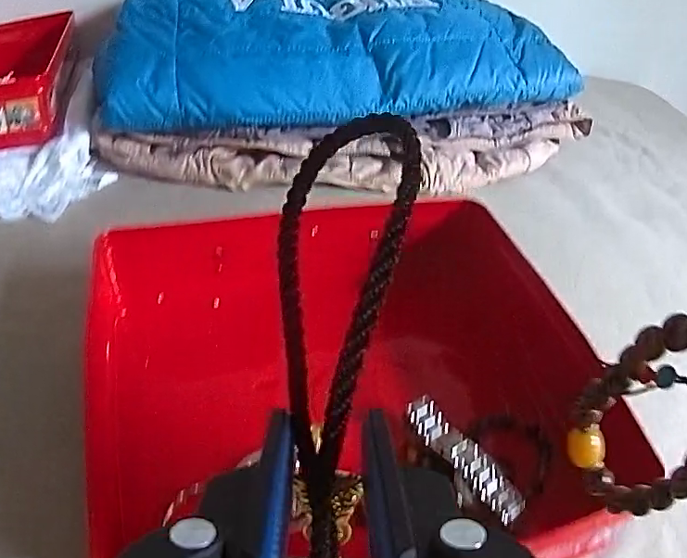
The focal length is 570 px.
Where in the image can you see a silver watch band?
(468, 461)

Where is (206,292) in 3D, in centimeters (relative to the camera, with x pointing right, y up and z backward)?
(-9.0, -0.9, -36.5)

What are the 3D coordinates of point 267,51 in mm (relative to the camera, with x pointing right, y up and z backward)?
(-66, 200, -469)

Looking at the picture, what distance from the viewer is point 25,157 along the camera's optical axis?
44.4 centimetres

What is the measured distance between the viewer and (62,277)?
0.373 m

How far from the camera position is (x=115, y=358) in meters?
0.320

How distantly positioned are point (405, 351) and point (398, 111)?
24.2cm

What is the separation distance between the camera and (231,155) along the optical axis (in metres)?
0.481

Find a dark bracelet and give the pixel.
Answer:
(520, 429)

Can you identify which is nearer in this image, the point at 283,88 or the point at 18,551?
the point at 18,551

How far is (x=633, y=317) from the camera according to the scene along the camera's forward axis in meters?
0.405

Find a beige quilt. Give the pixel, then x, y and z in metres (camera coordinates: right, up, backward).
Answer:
[240, 162], at (-0.088, 0.101, -0.479)

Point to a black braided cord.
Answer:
(324,282)

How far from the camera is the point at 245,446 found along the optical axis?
293mm

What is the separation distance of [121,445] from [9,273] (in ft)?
0.586

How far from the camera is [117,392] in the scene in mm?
307

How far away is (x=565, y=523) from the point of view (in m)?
0.271

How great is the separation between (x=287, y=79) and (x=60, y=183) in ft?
0.701

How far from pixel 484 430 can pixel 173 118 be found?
346 mm

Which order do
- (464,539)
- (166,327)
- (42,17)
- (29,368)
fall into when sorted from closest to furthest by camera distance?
(464,539)
(29,368)
(166,327)
(42,17)

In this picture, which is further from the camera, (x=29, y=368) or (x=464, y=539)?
(x=29, y=368)
